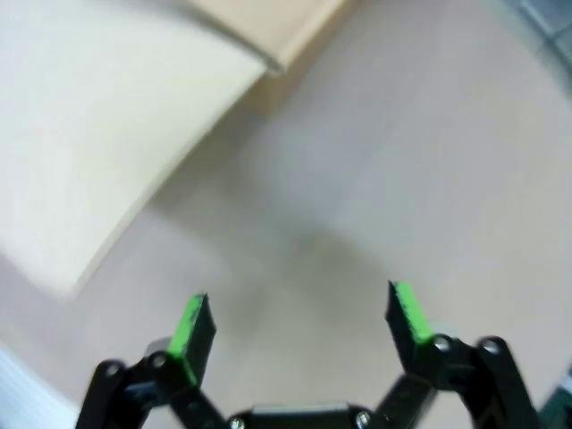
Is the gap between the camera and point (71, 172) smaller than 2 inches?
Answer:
No.
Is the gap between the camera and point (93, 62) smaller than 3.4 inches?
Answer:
No.
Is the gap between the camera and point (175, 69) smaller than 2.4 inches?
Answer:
No.
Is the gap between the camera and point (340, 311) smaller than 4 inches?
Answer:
No.
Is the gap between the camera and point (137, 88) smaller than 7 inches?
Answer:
Yes.
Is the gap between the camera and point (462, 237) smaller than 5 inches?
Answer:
No.
